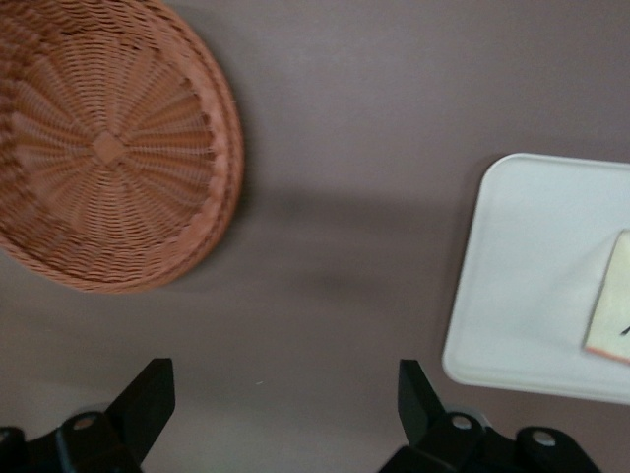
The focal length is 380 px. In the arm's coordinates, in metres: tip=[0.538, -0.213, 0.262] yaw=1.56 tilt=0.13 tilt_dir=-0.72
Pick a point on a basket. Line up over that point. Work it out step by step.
Basket: pixel (109, 149)
Spot straight below the gripper: (324, 227)
Offset right in the picture: about -0.223 m
Offset up in the picture: about 0.086 m
Picture right, in the arm's axes = (cos(yaw), sin(yaw)) = (cos(1.56), sin(1.56)) = (0.011, 1.000)
Picture up, in the arm's axes = (-sin(yaw), cos(yaw)) = (-1.000, 0.011)
Move = offset right * picture right + offset up * picture up = -0.223 * (0.011, 1.000) + 0.086 * (-1.000, 0.011) = (-0.088, -0.222) m
New position = tip + move = (0.538, -0.213) + (-0.088, -0.222) = (0.450, -0.435) m
Length of the move = sqrt((-0.088)^2 + (-0.222)^2) = 0.239 m
Already lined up (within 0.02 m)? 0.239 >= 0.02, so no
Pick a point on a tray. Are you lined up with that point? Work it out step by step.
Tray: pixel (522, 266)
Spot straight below the gripper: (324, 227)
Offset right in the picture: about 0.213 m
Offset up in the picture: about -0.042 m
Picture right, in the arm's axes = (cos(yaw), sin(yaw)) = (cos(1.56), sin(1.56)) = (0.011, 1.000)
Picture up, in the arm's axes = (-sin(yaw), cos(yaw)) = (-1.000, 0.011)
Move = offset right * picture right + offset up * picture up = 0.213 * (0.011, 1.000) + (-0.042) * (-1.000, 0.011) = (0.044, 0.213) m
New position = tip + move = (0.538, -0.213) + (0.044, 0.213) = (0.582, 0.000) m
Length of the move = sqrt(0.044^2 + 0.213^2) = 0.217 m
Lined up (within 0.02 m)? 0.217 >= 0.02, so no
